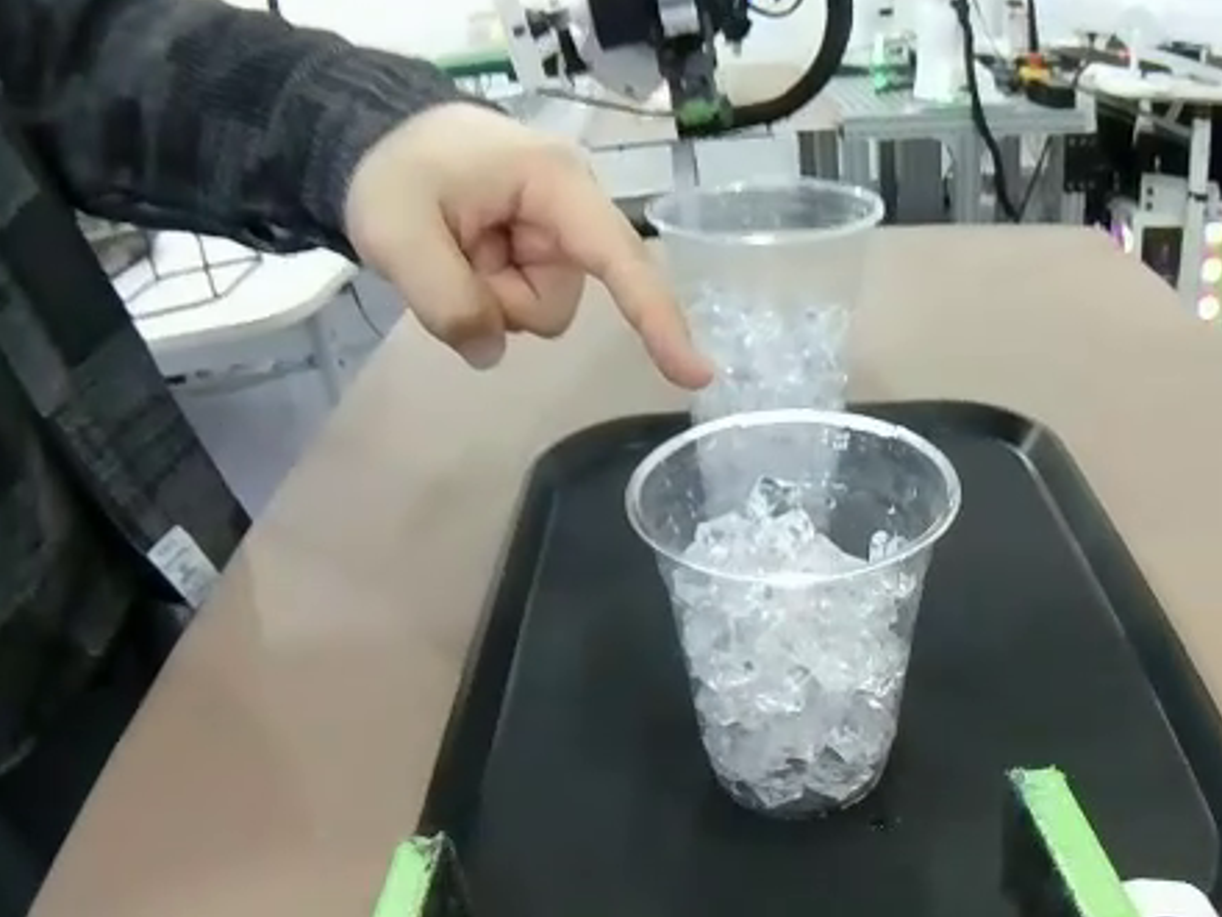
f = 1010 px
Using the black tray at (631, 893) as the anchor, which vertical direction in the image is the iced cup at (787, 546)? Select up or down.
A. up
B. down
A. up
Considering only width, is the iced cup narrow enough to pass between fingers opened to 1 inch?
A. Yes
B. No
B. No
